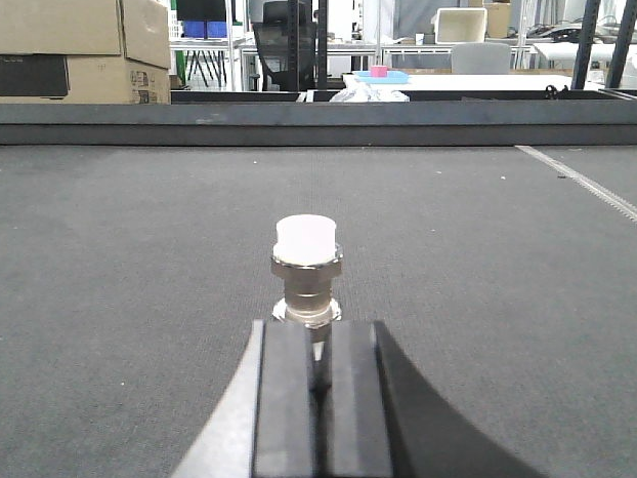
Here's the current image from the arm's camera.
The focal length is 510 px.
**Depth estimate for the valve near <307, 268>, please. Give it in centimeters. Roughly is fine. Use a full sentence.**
The valve near <307, 268> sits 34 cm from the camera.

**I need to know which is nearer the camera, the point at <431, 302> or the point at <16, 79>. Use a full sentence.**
In the depth comparison of the point at <431, 302> and the point at <16, 79>, the closer one is the point at <431, 302>.

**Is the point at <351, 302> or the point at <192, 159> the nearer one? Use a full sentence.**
Between the point at <351, 302> and the point at <192, 159>, the one closer to the camera is the point at <351, 302>.

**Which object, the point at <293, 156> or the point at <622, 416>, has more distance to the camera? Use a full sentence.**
Ranking the point at <293, 156> and the point at <622, 416> by depth, the farther comes out as the point at <293, 156>.

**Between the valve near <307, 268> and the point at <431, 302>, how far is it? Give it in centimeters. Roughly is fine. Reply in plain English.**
Straight-line distance, the point at <431, 302> to the valve near <307, 268>: 15 cm.

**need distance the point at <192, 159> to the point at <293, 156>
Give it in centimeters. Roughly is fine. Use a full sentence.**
The straight-line distance between the point at <192, 159> and the point at <293, 156> is 17 cm.

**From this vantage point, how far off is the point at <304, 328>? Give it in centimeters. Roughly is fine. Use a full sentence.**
The camera is separated from the point at <304, 328> by 11 cm.

